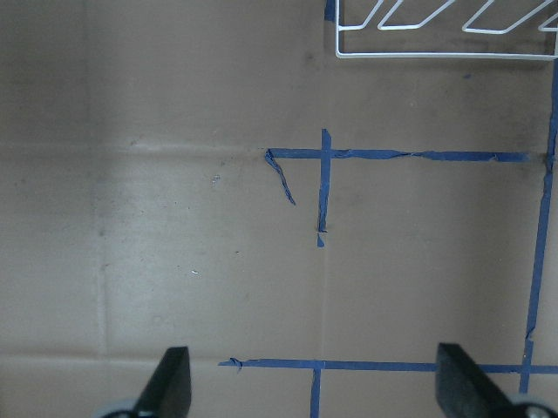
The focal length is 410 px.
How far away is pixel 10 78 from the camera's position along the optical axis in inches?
16.86

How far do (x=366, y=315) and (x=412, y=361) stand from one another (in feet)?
0.255

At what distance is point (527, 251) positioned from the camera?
0.445m

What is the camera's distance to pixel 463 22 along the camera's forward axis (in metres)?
0.411

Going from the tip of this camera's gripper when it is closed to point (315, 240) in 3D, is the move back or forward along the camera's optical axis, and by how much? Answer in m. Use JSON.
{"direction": "forward", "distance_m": 0.287}

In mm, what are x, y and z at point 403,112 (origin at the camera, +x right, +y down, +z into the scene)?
(129, -101, 427)

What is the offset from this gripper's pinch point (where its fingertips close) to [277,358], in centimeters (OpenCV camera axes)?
(-1.5, 11.5, 30.7)

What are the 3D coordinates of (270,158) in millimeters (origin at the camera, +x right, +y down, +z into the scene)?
(-11, -54, 436)

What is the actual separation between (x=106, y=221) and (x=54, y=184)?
0.227 feet

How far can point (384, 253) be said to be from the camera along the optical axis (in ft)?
1.470

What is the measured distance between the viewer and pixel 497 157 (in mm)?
431

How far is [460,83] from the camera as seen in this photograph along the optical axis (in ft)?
1.382

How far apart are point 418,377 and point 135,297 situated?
1.108 ft

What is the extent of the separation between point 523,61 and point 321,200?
0.830 ft

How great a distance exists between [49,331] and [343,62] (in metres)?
0.447

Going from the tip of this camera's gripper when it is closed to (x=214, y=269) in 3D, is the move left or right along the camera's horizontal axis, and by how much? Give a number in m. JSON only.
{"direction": "left", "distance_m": 0.086}

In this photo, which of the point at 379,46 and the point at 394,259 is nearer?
the point at 379,46

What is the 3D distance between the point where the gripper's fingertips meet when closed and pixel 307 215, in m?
0.288

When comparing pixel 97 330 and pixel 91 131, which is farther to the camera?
pixel 97 330

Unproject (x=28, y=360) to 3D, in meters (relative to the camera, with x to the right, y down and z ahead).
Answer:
(-0.297, 0.179, 0.474)

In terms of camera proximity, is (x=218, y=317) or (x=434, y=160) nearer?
(x=434, y=160)

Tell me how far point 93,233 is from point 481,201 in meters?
0.427

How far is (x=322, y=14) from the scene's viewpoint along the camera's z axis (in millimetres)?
414

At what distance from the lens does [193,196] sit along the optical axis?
44.3cm

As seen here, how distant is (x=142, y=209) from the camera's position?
44.6cm
